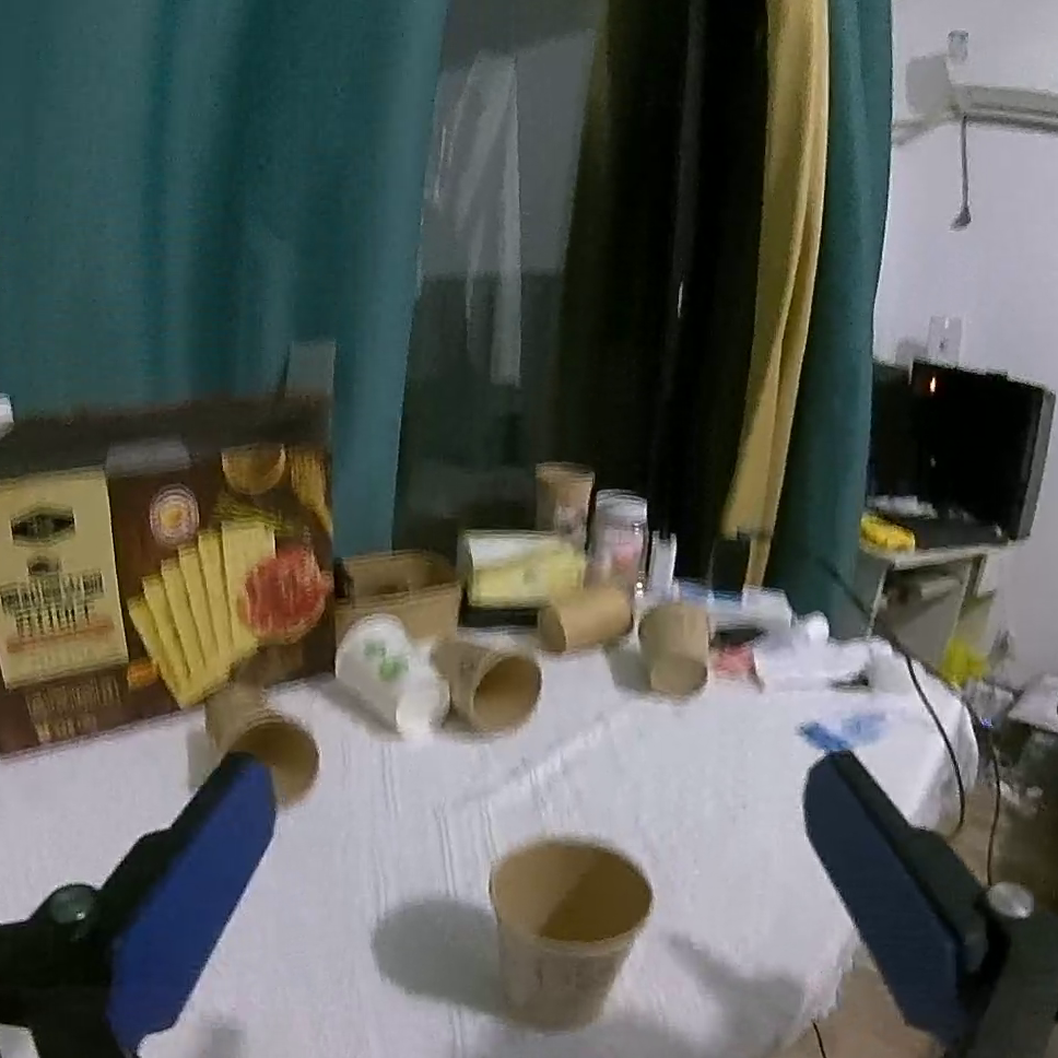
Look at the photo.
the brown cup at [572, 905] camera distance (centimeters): 30.7
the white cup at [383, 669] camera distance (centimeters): 51.8
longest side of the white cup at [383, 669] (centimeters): 10.8
